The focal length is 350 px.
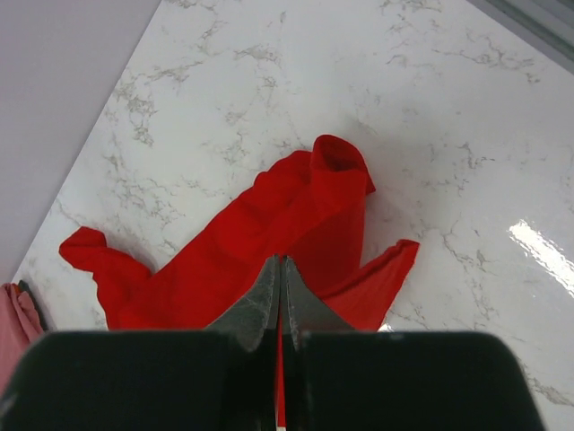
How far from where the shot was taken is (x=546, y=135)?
279 millimetres

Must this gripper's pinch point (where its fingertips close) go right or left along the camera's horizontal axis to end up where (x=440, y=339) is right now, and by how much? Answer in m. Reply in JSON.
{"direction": "right", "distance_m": 0.017}

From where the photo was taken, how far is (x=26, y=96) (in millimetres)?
494

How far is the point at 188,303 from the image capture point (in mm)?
470

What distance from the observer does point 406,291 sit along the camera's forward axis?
33.7cm

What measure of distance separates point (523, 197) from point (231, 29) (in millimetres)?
376

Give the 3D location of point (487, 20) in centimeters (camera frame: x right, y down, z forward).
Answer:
(17.4, -16.8, 29.8)

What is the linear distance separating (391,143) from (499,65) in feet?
0.351

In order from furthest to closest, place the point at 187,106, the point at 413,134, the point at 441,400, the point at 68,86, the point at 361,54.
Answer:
the point at 68,86, the point at 187,106, the point at 361,54, the point at 413,134, the point at 441,400

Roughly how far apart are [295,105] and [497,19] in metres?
0.201

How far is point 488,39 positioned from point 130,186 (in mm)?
497

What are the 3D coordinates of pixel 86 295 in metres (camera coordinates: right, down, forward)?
(-0.352, 0.141, 0.616)

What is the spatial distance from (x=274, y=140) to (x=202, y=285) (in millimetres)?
208

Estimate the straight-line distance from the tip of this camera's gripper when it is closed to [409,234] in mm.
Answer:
222

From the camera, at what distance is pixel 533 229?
285mm

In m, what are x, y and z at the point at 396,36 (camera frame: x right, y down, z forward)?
(0.108, -0.174, 0.336)

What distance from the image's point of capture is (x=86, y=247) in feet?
1.860

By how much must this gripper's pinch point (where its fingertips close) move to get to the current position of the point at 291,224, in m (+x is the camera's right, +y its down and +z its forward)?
(0.008, -0.011, 0.231)

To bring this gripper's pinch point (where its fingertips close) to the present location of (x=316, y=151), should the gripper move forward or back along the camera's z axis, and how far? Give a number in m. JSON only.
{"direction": "forward", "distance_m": 0.190}

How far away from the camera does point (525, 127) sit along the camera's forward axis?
0.286 meters

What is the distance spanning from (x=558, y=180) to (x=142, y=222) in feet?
1.666

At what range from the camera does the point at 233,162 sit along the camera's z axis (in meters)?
0.441

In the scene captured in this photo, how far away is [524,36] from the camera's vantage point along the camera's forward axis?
0.944 feet

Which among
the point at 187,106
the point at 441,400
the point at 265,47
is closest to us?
the point at 441,400

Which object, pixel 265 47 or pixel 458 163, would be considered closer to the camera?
pixel 458 163

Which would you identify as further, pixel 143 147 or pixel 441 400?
pixel 143 147
